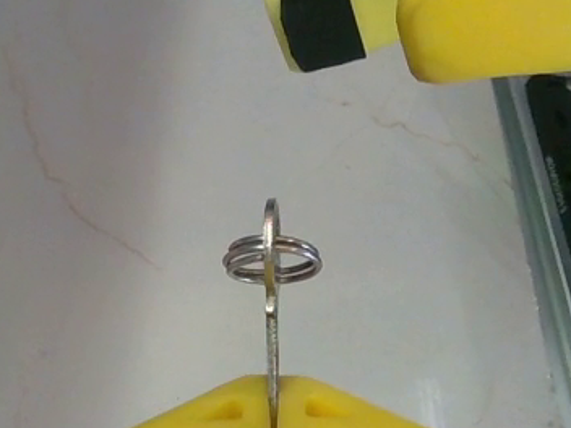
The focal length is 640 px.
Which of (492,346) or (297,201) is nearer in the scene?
(492,346)

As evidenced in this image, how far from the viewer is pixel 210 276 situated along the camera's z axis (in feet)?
1.133

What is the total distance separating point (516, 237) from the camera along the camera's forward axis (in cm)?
39.8

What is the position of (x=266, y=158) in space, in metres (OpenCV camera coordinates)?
(-0.012, -0.035, 0.395)

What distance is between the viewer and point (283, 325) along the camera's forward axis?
0.339 metres

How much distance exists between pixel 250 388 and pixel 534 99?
1.398 feet

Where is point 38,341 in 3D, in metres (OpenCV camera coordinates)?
(-0.121, 0.062, 0.310)

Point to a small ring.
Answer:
[271, 258]

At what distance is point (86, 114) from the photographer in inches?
15.23

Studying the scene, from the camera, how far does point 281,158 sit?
0.397 m

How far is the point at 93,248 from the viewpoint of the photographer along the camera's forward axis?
34.1 centimetres

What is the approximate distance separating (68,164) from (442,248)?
8.85 inches

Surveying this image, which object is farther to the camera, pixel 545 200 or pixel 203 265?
pixel 545 200

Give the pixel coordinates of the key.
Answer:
(273,347)

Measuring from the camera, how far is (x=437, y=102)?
1.468 ft

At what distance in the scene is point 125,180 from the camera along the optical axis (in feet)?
1.205

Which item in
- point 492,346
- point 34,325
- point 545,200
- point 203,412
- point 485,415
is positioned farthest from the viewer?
point 545,200

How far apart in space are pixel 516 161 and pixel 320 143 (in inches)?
5.34

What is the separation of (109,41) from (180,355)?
0.224 m
